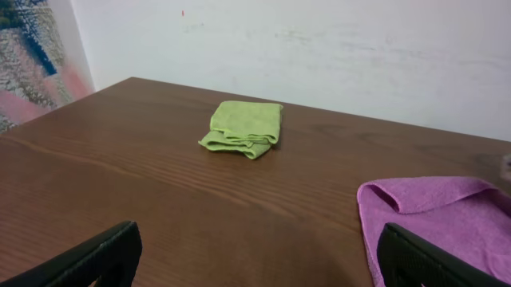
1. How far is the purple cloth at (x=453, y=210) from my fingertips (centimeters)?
Estimated at 37.4cm.
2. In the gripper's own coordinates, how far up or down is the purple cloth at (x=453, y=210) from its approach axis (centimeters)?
Move 16.3cm down.
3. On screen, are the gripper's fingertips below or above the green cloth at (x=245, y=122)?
The gripper's fingertips appear below the green cloth at (x=245, y=122) in the picture.
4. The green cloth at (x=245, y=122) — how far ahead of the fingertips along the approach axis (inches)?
The green cloth at (x=245, y=122): 13.7in.
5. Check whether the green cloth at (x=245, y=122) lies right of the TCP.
Nope
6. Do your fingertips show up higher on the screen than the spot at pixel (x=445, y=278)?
Yep.
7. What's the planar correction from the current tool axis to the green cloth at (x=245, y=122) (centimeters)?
Shift 2.1cm left and 9.2cm down.
